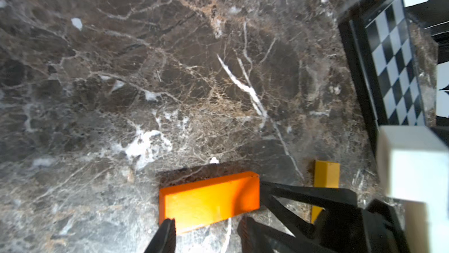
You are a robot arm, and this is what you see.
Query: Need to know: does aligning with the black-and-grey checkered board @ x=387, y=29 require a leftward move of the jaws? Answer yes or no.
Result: No
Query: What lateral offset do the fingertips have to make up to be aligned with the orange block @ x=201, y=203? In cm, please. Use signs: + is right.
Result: -0.3
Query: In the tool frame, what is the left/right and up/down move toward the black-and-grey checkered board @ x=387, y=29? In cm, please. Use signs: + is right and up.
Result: 25.8, 6.5
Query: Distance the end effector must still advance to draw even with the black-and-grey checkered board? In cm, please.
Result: 23.5
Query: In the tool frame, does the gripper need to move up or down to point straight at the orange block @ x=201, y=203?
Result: down
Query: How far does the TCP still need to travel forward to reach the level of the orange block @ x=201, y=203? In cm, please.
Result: 4.1
